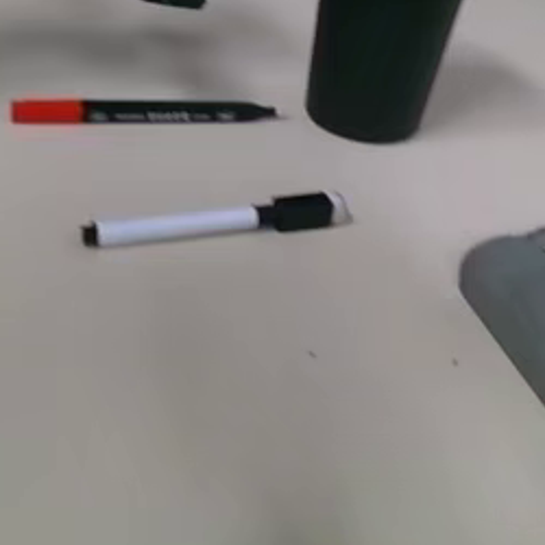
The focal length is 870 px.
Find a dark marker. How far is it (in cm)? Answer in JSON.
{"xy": [142, 110], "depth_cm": 42.0}
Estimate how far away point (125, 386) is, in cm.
27.0
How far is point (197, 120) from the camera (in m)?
0.425
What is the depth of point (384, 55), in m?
0.404
